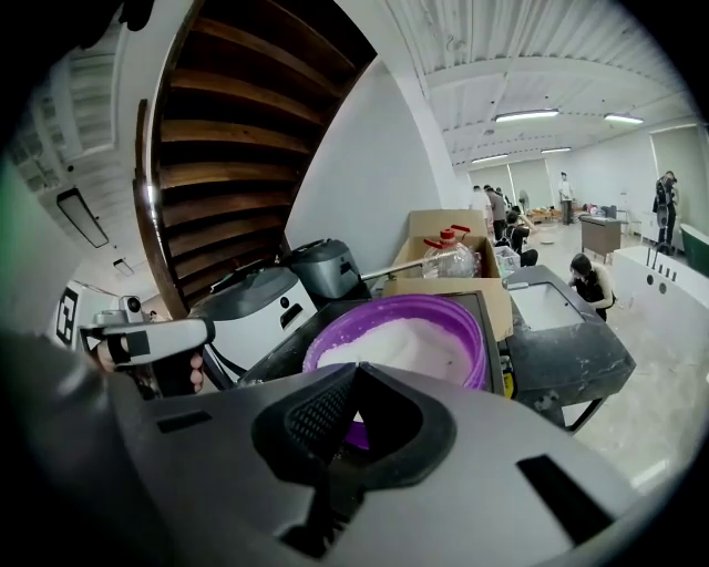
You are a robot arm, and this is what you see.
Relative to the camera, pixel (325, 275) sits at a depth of 118.0 centimeters.
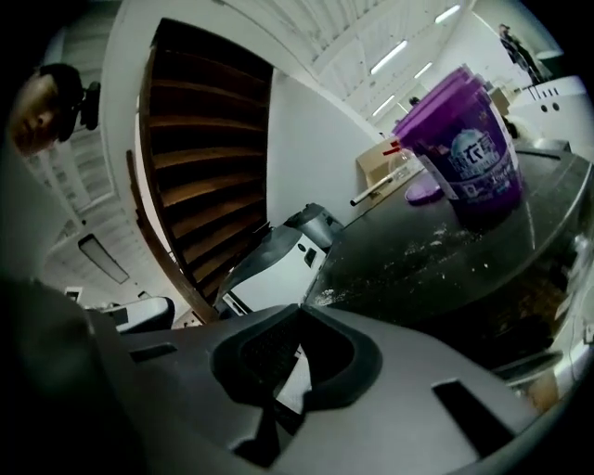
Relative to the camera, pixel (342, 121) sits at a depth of 112.6 centimeters.
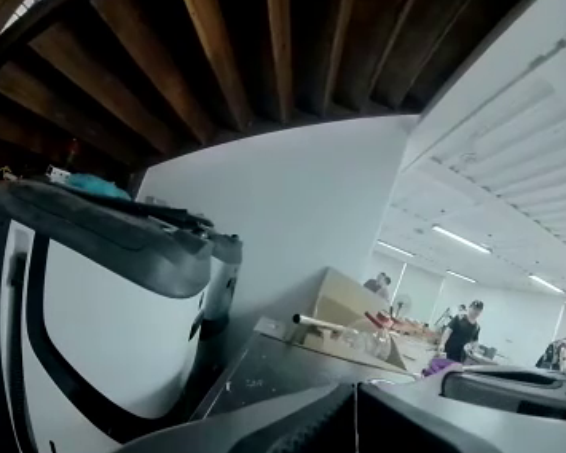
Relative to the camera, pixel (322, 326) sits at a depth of 96.7 centimeters.
